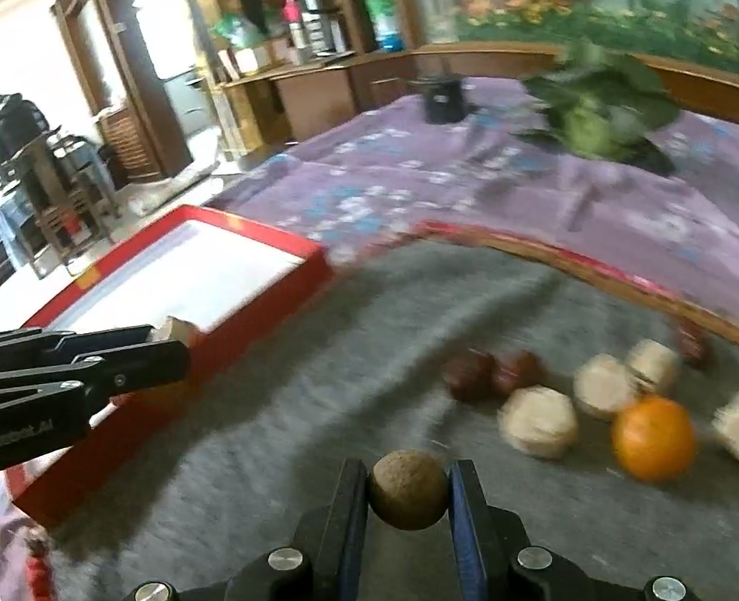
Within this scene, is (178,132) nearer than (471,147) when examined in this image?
No

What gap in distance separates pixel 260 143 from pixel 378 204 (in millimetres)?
2019

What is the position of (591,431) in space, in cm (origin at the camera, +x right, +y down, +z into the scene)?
(9.8, 5.6, 17.1)

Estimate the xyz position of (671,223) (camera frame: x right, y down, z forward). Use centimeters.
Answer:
(21.6, -6.4, 26.4)

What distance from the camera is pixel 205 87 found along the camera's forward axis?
2.067m

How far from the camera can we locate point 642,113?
30.4 centimetres

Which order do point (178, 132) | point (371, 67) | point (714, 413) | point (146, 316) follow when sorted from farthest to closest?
point (178, 132)
point (371, 67)
point (146, 316)
point (714, 413)

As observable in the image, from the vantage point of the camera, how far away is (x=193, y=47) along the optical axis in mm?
1975

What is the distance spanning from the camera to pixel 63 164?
7.989 feet

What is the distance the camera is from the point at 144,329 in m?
0.198

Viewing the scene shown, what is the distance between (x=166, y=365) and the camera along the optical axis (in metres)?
0.176

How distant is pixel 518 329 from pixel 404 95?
1490mm

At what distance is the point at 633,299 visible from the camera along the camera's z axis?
0.219 metres

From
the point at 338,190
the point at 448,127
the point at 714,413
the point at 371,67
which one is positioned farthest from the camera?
the point at 371,67

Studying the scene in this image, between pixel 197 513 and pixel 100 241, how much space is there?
339.5 centimetres

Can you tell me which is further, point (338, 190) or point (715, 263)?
point (338, 190)

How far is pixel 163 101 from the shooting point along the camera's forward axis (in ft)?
10.687

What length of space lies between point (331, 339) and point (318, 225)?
0.162m

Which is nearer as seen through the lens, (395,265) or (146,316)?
(395,265)

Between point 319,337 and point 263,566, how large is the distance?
0.632 feet

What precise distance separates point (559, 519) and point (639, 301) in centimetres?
13.7

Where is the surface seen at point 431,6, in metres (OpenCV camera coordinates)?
(0.192, -1.050, 1.301)

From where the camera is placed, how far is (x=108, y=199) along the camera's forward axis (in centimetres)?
316.7
